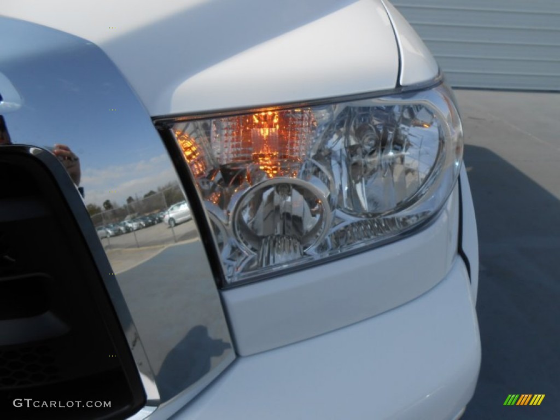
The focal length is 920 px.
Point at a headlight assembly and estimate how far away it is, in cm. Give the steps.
Position in the image: (320, 176)
Edges: (204, 201), (461, 147)
Span in the image = √((461 − 204)² + (201 − 147)²) = 263 px
True span ≈ 40.0 cm
Depth = focal length × true span ÷ span in the image = 920 × 40.0 ÷ 263 = 139.9 cm
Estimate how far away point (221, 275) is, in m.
1.34
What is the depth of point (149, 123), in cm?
124.9
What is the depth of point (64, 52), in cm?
123.1
